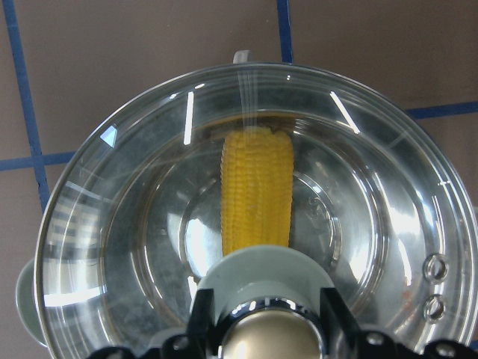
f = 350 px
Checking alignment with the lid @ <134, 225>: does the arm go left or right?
Left
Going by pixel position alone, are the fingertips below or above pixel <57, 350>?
Above
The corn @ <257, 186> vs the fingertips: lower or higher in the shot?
Higher
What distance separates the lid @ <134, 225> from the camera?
Roughly 242 millimeters
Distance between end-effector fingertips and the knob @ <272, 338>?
Roughly 29 millimeters
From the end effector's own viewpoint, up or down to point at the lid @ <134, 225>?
Up
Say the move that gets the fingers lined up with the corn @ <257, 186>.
Left: 1 millimeter, up: 48 millimeters
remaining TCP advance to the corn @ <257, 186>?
Roughly 74 millimeters
